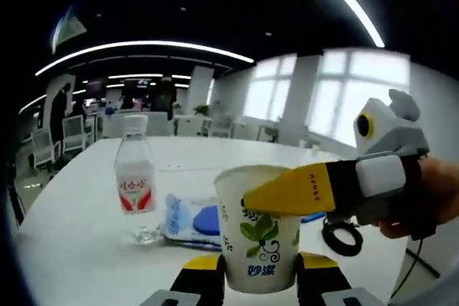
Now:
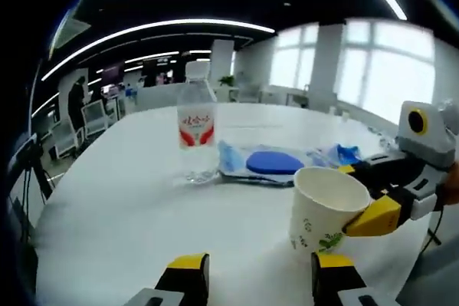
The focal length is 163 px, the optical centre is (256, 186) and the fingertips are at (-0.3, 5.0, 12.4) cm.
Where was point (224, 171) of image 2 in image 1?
[167, 234]
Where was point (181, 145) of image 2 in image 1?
[121, 208]
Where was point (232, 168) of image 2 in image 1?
[177, 229]
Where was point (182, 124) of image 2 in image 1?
[120, 188]
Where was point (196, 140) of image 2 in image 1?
[134, 206]
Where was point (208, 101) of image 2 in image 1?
[144, 162]
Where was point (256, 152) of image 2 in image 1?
[206, 207]
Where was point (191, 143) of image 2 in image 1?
[129, 208]
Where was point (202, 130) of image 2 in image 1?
[138, 196]
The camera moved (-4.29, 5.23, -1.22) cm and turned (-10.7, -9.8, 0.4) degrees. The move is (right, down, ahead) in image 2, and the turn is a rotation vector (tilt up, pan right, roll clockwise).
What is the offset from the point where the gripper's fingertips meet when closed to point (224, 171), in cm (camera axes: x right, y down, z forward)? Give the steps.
In image 1: (167, 234)
Lens distortion: too large to triangulate
Estimated depth ~ 25.0 cm
Right of the camera = (x - centre x) * depth / focal length = (224 - 256) * 25.0 / 163 = -4.9 cm
Down from the camera = (y - centre y) * depth / focal length = (171 - 186) * 25.0 / 163 = -2.3 cm
Offset = (right, down, depth) - fingertips = (-4.9, -2.3, 25.0) - (-0.3, 5.0, 12.4) = (-4.6, -7.3, 12.6) cm
Between the fingers? no
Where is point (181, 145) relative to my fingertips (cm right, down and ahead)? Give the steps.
In image 1: (121, 208)
Lens distortion: too large to triangulate
Estimated depth ~ 19.9 cm
Right of the camera ~ -10.1 cm
Down from the camera ~ -5.5 cm
Offset = (right, down, depth) - fingertips = (-10.1, -5.5, 19.9) - (-0.3, 5.0, 12.4) = (-9.8, -10.5, 7.5) cm
Between the fingers? no
